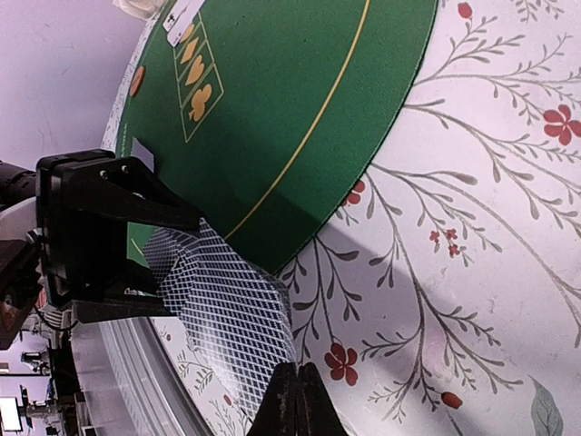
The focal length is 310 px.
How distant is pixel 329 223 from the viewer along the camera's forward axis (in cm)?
13.2

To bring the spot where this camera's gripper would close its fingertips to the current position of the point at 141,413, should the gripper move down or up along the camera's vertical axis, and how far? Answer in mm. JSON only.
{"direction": "down", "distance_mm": 167}

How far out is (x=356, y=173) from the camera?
0.406ft

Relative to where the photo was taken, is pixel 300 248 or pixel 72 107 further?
pixel 72 107

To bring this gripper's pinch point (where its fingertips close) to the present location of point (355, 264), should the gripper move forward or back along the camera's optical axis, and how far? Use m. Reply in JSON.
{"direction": "forward", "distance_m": 0.027}

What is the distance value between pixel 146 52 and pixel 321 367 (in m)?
0.49

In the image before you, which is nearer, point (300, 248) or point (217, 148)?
point (300, 248)

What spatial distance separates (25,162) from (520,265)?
796 millimetres

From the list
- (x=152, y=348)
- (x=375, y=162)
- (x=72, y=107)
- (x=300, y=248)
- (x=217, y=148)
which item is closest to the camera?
(x=375, y=162)

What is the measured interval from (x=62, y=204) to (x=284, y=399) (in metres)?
0.15

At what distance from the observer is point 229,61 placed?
0.682 ft

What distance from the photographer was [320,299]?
130mm

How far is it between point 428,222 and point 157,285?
170 mm

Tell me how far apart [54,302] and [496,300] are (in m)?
0.24

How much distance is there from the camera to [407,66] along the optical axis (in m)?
0.11

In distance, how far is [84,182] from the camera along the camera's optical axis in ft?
0.44

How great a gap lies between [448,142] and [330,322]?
0.281 ft

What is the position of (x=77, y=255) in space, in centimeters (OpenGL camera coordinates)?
(-13.0, -2.4, -15.6)

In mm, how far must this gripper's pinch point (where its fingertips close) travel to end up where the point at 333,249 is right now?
55

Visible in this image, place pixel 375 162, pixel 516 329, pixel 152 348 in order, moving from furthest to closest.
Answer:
1. pixel 152 348
2. pixel 375 162
3. pixel 516 329

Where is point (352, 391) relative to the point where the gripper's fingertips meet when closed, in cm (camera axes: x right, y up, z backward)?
(2.4, -2.0, -1.9)

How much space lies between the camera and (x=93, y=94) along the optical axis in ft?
1.76

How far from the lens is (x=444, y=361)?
0.09 m

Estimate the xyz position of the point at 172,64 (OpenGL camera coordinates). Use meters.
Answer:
(-0.134, 0.170, -0.300)

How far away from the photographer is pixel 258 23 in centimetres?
19.0

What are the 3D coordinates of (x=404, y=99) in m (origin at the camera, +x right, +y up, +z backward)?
(0.045, 0.047, -0.113)

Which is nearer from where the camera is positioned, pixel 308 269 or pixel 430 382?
pixel 430 382
